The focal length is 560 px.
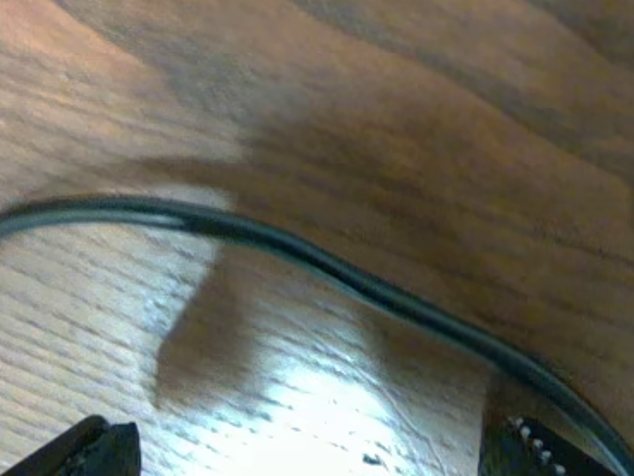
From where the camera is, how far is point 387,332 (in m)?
0.098

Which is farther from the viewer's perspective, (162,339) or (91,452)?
(162,339)

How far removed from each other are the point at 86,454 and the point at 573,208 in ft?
0.280

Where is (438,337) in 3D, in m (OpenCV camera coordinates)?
(0.021, 0.017, 0.097)

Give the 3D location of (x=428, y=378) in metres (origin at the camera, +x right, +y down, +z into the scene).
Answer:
(0.020, 0.025, 0.098)

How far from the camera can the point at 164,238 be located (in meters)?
0.101

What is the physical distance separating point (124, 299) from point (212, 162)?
0.103 ft

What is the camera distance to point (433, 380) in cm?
9.8

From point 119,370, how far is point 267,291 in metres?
0.034

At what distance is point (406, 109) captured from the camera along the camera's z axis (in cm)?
9.1

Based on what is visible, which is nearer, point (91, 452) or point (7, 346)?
point (91, 452)

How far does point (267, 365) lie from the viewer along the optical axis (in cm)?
10.3

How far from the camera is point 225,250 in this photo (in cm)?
10.0

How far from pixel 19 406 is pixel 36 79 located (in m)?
0.065

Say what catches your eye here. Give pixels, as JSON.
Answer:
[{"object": "thin black cable", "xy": [277, 241]}]

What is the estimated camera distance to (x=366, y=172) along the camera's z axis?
0.094 m

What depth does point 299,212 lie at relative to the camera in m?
0.097
